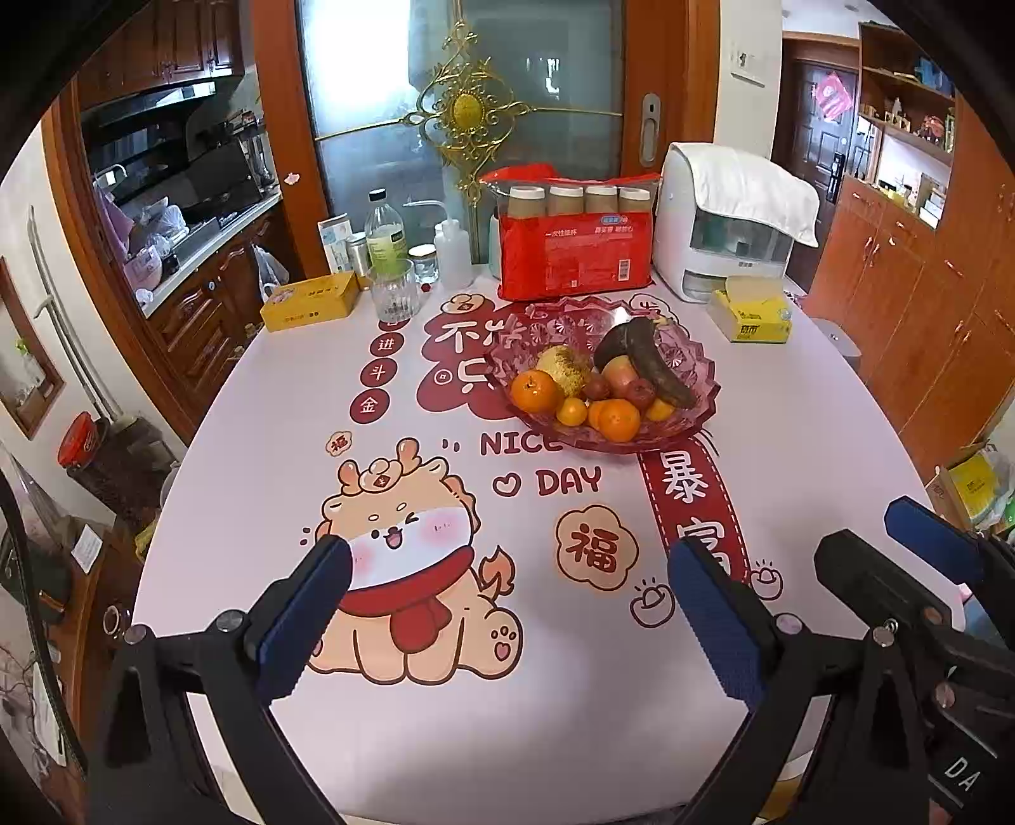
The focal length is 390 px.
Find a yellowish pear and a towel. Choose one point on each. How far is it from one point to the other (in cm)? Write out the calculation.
Yellowish pear: pixel (565, 367), depth: about 42.5 cm
Towel: pixel (748, 185), depth: about 44.9 cm
Offset across the image: about 46.5 cm
Depth offset = 44.9 - 42.5 = 2.4 cm
Straight-line distance = sqrt(offset across the image^2 + depth offset^2) = sqrt(46.5^2 + 2.4^2) = 46.6 cm
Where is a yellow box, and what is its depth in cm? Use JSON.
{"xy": [312, 301], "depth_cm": 61.2}
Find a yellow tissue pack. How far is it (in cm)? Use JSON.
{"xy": [752, 315], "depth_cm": 53.2}
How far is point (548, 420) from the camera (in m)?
0.41
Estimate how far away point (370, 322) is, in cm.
62.4
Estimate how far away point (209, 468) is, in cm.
42.6
